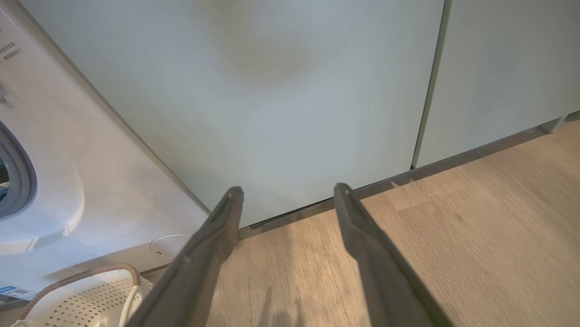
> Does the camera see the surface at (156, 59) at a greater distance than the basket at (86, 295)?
No.
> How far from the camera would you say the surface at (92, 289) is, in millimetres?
454 mm.
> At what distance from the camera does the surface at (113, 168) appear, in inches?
12.1 in.
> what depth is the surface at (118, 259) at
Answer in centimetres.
46.8 cm.
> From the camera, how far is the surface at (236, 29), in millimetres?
227 mm.
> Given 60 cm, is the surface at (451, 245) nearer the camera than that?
Yes.
